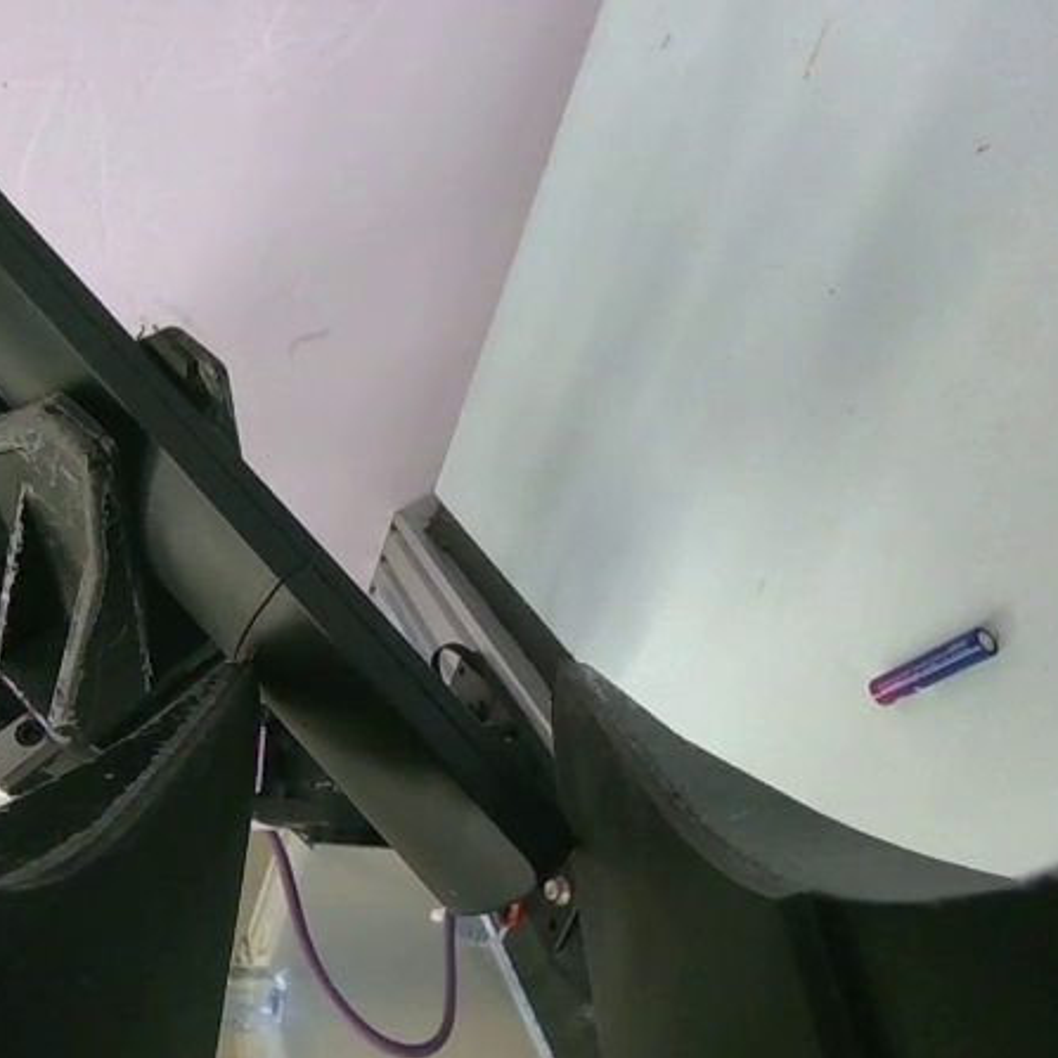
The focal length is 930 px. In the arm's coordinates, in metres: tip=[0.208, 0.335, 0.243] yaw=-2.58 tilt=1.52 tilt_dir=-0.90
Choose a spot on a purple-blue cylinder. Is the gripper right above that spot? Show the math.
Purple-blue cylinder: at (976, 644)
Spot straight below the gripper: (407, 678)
Gap right in the image ≈ -0.037 m (measured in the arm's xy plane; from this camera angle, the point appears right of the landing spot)
Gap up in the image ≈ 0.068 m
Image right, in the arm's axes = (cos(yaw), sin(yaw)) = (cos(-2.58), sin(-2.58)) = (-0.846, -0.533)
Image up, in the arm's axes = (-sin(yaw), cos(yaw)) = (0.533, -0.846)
Move = gap right × image right + gap up × image up = -0.037 × (-0.846, -0.533) + 0.068 × (0.533, -0.846) = (0.068, -0.038) m
New position = tip + move = (0.208, 0.335) + (0.068, -0.038) = (0.276, 0.297) m
Length of the move = √(0.068² + (-0.038)²) = 0.078 m
Lined up (within 0.02 m)? 0.078 ≥ 0.02, so no
